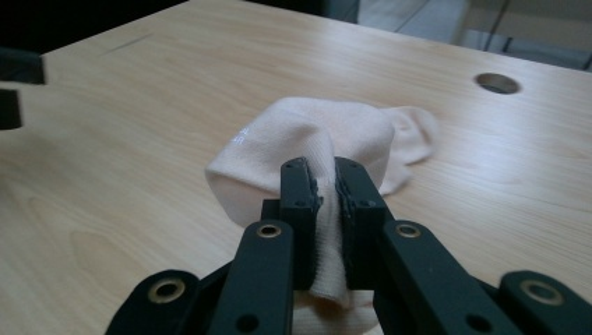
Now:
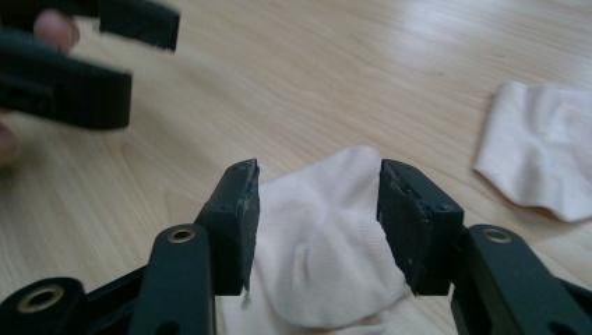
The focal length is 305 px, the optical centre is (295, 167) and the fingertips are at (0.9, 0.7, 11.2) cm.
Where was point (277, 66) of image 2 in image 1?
[169, 114]
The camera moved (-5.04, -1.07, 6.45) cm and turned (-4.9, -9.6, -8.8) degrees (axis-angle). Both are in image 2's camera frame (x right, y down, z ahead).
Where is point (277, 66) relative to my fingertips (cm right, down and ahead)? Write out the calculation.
Same point in image 1: (169, 114)
Lens distortion: small
With the camera's turn undone = (169, 114) rotated by (4.9, 9.6, 8.8) degrees = (234, 76)
Disparity in x = 234 - 277 = -43 px
Pixels from centre = 234 - 295 = -61 px
Depth = (focal length * move right - pixels from centre * move ahead) / disparity = (305 * (-5.04) - (-61) * 6.45) / (-43) = (-1537.2 - (-393.45)) / (-43) = -1143.75 / (-43) = 26.6 cm
Right of the camera = (x - centre x) * depth / focal length = (277 - 295) * 26.6 / 305 = -1.6 cm
Down from the camera = (y - centre y) * depth / focal length = (66 - 167) * 26.6 / 305 = -8.8 cm
From the fingertips = (right, down, depth) - fingertips = (-1.6, -8.8, 26.6) - (0.9, 0.7, 11.2) = (-2.5, -9.5, 15.4) cm
Between the fingers? no
